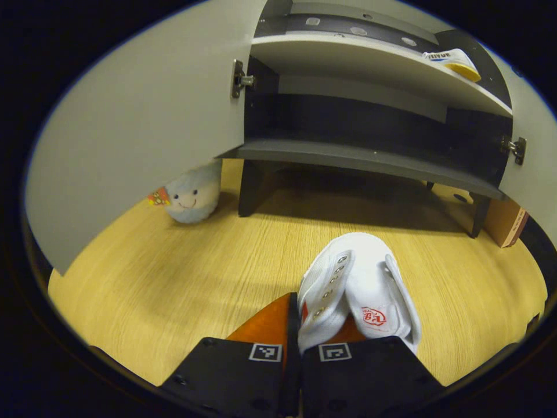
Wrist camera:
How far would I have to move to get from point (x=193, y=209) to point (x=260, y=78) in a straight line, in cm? Just about 27.9 cm.
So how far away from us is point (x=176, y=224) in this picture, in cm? Roughly 29.9 cm from the viewpoint.
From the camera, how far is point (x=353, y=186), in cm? Close to 41.3 cm.
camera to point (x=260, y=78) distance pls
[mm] The camera is 245 mm from point (x=260, y=78).
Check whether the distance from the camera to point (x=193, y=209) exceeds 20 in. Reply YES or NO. NO
